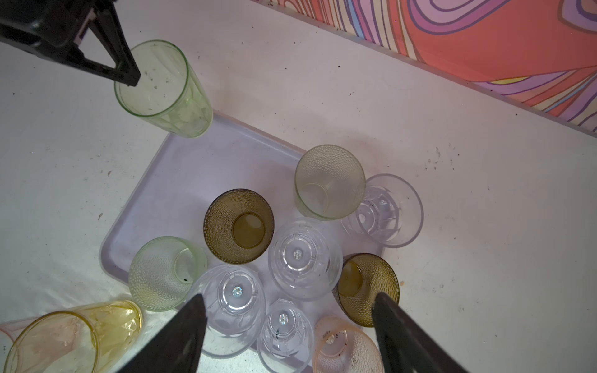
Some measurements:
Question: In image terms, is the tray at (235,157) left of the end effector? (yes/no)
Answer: yes

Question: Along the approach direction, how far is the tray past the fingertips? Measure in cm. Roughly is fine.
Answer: 27

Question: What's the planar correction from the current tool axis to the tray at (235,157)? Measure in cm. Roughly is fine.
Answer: left: 9 / down: 3

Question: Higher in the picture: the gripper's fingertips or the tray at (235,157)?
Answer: the tray at (235,157)

